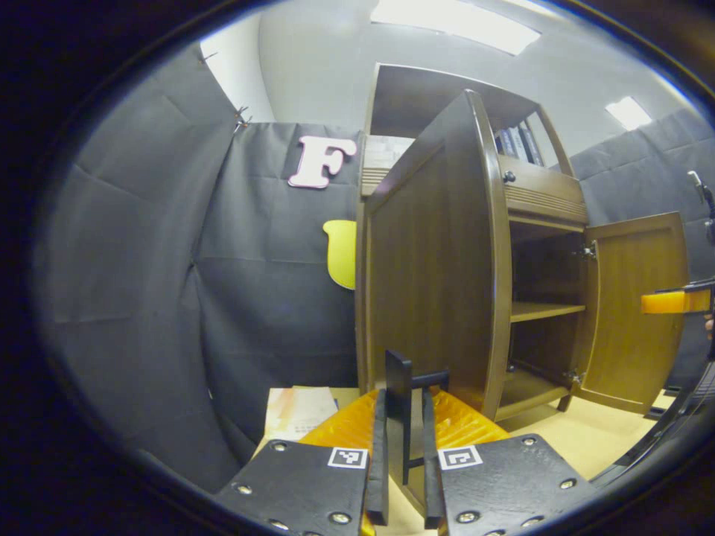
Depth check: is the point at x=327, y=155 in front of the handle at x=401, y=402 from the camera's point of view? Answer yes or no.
no
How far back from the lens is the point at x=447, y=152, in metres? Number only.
0.140
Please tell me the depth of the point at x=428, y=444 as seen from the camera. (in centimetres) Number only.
6.7
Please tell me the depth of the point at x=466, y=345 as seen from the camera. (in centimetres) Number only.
11.6
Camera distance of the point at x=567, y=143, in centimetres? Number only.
89.6
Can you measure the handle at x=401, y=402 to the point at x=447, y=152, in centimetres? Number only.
18.3
